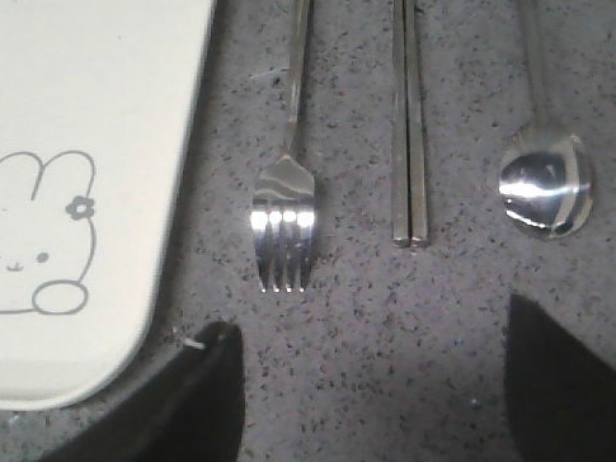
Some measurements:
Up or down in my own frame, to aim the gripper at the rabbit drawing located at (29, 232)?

Shift down.

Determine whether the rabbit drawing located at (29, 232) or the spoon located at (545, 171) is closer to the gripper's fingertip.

The spoon — that one's closer.

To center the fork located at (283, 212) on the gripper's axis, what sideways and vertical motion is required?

It's 36 millimeters left and 23 millimeters down in the gripper's frame.

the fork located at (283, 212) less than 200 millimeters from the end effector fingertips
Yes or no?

Yes

